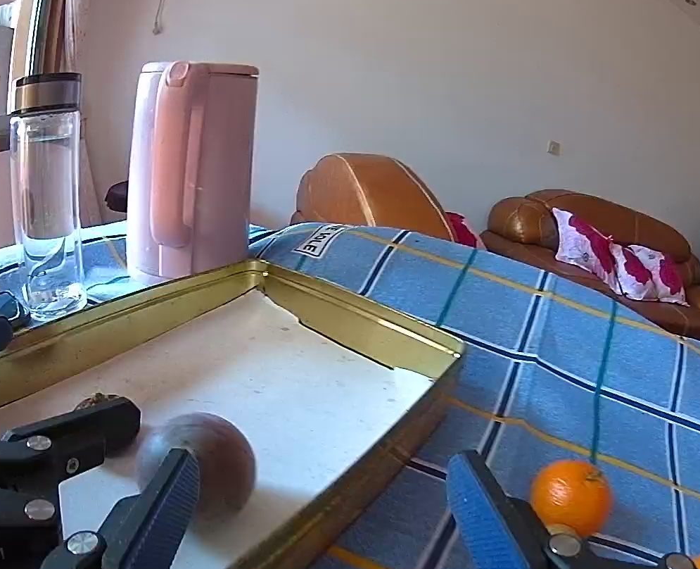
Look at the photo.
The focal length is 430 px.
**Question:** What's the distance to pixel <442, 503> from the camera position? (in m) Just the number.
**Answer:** 0.202

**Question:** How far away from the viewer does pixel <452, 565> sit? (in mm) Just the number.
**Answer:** 163

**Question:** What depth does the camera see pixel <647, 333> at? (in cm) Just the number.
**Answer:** 32.7

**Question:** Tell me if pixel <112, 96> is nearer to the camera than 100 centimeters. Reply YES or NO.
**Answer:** NO

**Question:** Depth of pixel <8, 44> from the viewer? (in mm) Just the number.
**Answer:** 1291

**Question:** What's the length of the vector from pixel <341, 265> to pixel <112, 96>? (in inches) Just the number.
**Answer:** 92.6

